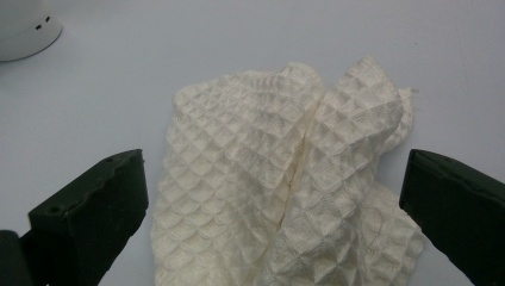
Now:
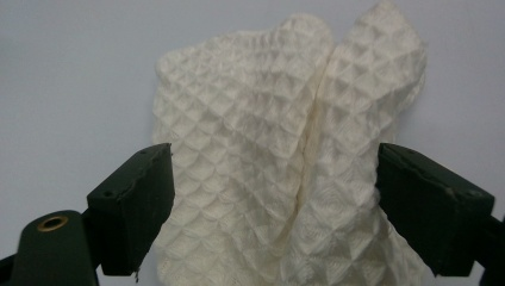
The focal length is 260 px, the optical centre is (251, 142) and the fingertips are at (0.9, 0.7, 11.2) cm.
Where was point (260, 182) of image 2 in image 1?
[249, 208]
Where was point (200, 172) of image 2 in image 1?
[201, 194]
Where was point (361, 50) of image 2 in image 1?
[345, 98]
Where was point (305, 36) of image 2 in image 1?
[298, 83]
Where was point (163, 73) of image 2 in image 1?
[178, 105]
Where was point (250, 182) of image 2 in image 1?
[242, 207]
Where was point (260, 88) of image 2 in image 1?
[257, 125]
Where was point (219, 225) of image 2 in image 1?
[212, 243]
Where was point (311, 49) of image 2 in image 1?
[302, 95]
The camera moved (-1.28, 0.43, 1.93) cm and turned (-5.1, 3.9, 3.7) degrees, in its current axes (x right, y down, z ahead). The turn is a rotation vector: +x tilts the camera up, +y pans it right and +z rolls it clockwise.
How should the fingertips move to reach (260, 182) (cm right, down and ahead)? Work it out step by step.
Same point in image 1: (249, 208)
Lens distortion: small
Corrected for the turn = (249, 208) rotated by (5.1, -3.9, -3.7) degrees = (235, 185)
Shift in x = 235 - 260 = -25 px
Pixels from centre = 235 - 251 = -16 px
Depth = (focal length * move right - pixels from centre * move ahead) / shift = (260 * (-1.28) - (-16) * 1.93) / (-25) = (-332.8 - (-30.88)) / (-25) = -301.92 / (-25) = 12.1 cm
Right of the camera = (x - centre x) * depth / focal length = (260 - 251) * 12.1 / 260 = 0.4 cm
Down from the camera = (y - centre y) * depth / focal length = (182 - 142) * 12.1 / 260 = 1.9 cm
From the fingertips = (right, down, depth) - fingertips = (0.4, 1.9, 12.1) - (0.9, 0.7, 11.2) = (-0.5, 1.2, 0.9) cm
Between the fingers? maybe
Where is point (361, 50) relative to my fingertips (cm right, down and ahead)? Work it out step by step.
Same point in image 1: (345, 98)
Lens distortion: small
Corrected for the turn = (345, 98) rotated by (5.1, -3.9, -3.7) degrees = (323, 70)
Shift in x = 323 - 361 = -38 px
Pixels from centre = 323 - 251 = 72 px
Depth = (focal length * move right - pixels from centre * move ahead) / shift = (260 * (-1.28) - 72 * 1.93) / (-38) = (-332.8 - 138.96) / (-38) = -471.76 / (-38) = 12.4 cm
Right of the camera = (x - centre x) * depth / focal length = (361 - 251) * 12.4 / 260 = 5.2 cm
Down from the camera = (y - centre y) * depth / focal length = (50 - 142) * 12.4 / 260 = -4.4 cm
From the fingertips = (right, down, depth) - fingertips = (5.2, -4.4, 12.4) - (0.9, 0.7, 11.2) = (4.3, -5.1, 1.2) cm
Between the fingers? no
